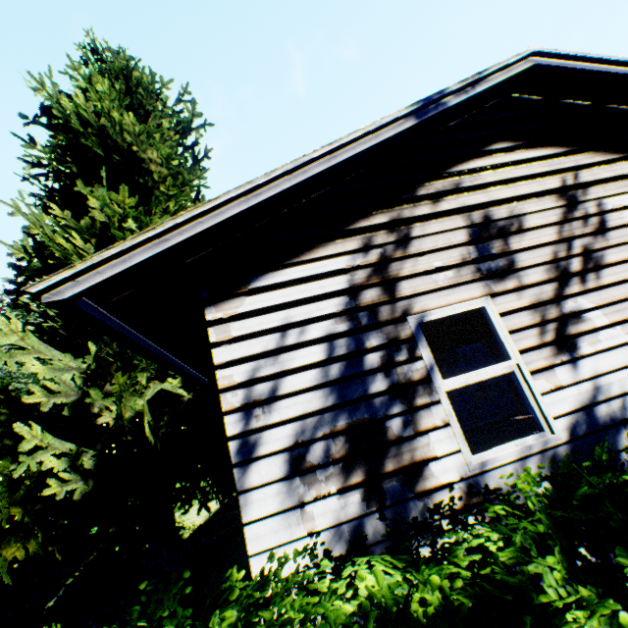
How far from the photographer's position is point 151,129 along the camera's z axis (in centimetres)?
1107

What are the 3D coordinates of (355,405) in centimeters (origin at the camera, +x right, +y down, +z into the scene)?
(41, 90, 308)

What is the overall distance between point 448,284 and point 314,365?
6.06 ft

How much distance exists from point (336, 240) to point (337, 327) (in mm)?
1092

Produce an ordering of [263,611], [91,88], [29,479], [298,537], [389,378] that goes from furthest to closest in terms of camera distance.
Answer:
[91,88]
[29,479]
[389,378]
[298,537]
[263,611]

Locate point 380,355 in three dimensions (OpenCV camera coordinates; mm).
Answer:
(693, 436, 3283)

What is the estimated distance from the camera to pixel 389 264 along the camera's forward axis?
3.69 m

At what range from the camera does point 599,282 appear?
3799mm

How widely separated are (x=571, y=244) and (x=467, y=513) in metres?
3.66

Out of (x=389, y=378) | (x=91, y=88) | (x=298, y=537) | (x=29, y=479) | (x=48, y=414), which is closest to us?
(x=298, y=537)

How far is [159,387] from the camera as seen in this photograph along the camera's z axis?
6.98 m

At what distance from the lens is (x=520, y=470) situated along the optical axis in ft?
9.75

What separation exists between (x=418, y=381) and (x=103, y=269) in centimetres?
320

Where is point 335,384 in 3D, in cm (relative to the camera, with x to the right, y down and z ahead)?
(21, 70, 315)

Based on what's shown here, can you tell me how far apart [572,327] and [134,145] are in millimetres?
12925

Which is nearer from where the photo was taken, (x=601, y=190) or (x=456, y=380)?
(x=456, y=380)

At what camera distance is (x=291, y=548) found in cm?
263

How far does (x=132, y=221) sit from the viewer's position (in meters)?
9.21

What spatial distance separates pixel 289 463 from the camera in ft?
9.38

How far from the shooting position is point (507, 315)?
355 cm

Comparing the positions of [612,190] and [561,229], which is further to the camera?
[612,190]

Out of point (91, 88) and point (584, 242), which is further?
point (91, 88)

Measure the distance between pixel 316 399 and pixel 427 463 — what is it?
1185 millimetres
